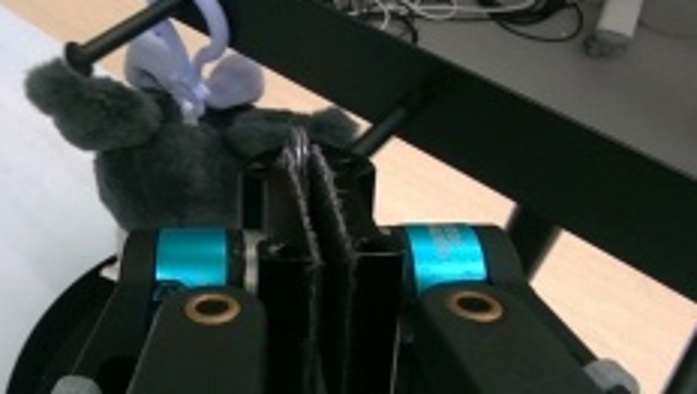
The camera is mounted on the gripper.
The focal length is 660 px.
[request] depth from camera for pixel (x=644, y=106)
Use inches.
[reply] About 55.1 inches.
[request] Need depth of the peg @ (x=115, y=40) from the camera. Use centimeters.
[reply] It's about 14.6 centimeters away.
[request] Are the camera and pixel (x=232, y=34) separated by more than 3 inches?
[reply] yes
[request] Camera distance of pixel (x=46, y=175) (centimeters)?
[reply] I'd estimate 34.4 centimeters.
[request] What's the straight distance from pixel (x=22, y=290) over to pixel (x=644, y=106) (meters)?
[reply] About 1.339 meters.
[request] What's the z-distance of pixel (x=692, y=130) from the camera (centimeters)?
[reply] 137.0 centimeters, roughly.
